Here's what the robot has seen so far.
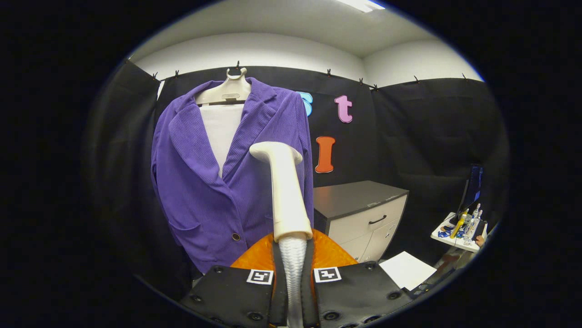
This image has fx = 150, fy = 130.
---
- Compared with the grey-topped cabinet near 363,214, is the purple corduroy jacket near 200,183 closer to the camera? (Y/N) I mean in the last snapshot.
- Y
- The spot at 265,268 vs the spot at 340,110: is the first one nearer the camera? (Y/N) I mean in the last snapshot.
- Y
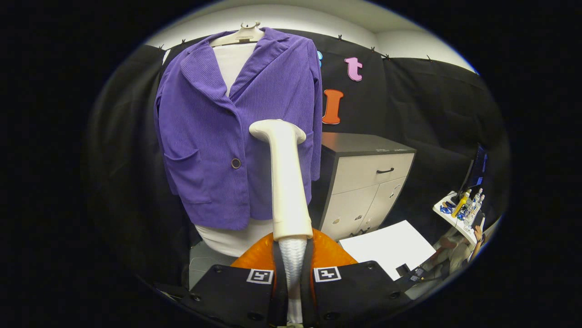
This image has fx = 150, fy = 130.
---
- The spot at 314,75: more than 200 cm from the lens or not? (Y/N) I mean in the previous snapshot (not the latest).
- N
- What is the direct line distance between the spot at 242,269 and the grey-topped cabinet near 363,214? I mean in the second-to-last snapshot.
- 53.7 cm
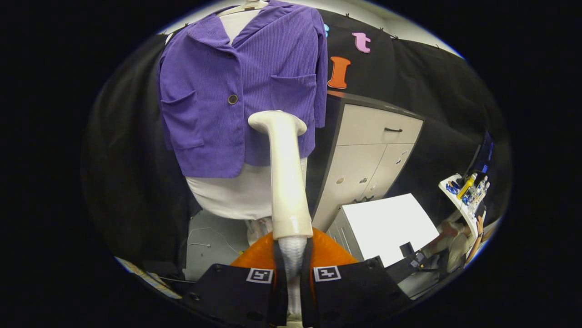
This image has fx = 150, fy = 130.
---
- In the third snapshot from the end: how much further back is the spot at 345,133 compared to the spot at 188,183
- 97.2 cm
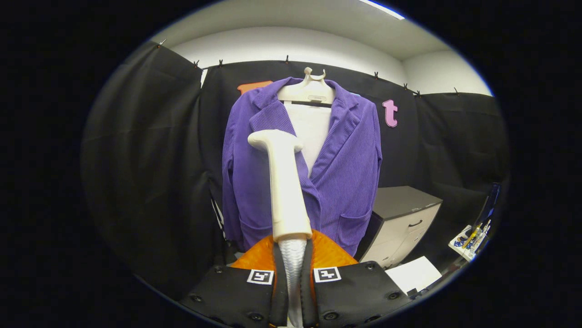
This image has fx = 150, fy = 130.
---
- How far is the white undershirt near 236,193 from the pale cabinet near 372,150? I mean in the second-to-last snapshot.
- 51.8 cm
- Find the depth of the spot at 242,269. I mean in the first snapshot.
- 6.1 cm
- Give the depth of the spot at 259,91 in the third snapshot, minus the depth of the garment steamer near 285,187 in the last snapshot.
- 13.1 cm
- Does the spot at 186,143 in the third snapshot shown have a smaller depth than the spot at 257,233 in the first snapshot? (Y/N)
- Y
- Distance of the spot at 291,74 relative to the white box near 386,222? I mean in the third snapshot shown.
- 81.1 cm
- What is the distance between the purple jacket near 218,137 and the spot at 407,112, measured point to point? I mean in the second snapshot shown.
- 158.4 cm
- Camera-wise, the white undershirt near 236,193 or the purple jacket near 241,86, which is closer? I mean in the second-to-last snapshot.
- The purple jacket
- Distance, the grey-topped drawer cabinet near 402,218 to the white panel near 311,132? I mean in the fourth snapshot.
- 52.2 cm
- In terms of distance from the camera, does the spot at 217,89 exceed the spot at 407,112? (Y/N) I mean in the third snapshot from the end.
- N
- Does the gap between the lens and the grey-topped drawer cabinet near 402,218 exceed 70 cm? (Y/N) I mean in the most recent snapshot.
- N
